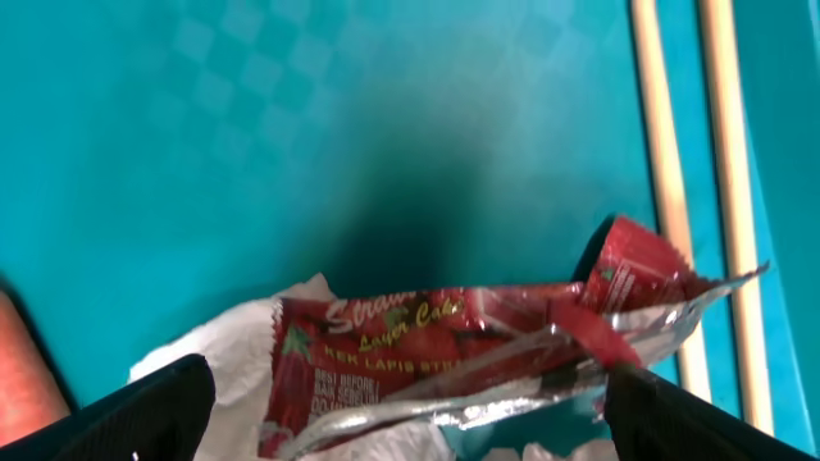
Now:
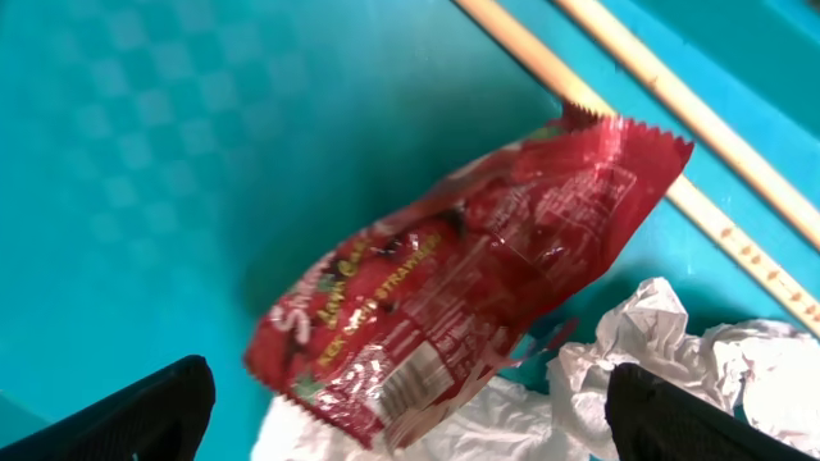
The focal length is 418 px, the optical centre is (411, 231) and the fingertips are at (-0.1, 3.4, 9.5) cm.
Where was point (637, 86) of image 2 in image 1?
[724, 277]
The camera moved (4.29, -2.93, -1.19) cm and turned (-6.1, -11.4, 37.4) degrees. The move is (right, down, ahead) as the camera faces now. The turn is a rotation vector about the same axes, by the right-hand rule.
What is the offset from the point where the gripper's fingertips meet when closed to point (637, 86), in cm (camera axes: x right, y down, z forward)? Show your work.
Match in image 1: (724, 277)
Lens distortion: small
Without the rotation = (724, 277) rotated by (6.1, 11.4, -37.4) degrees = (820, -33)
Disparity in x = 820 − 637 = 183 px
Pixels from centre = 820 − 411 = 409 px
Depth = (focal length × move right − pixels from centre × move ahead) / disparity = (418 × 4.29 − 409 × (-1.19)) / 183 = (1793.22 − (-486.71)) / 183 = 2279.93 / 183 = 12.5 cm
Right of the camera = (x − centre x) × depth / focal length = (637 − 411) × 12.5 / 418 = 6.8 cm
Down from the camera = (y − centre y) × depth / focal length = (86 − 231) × 12.5 / 418 = -4.3 cm
Offset = (right, down, depth) − fingertips = (6.8, -4.3, 12.5) − (-0.1, 3.4, 9.5) = (6.9, -7.7, 3.0) cm
If I closed now, would that point be between the fingertips? no
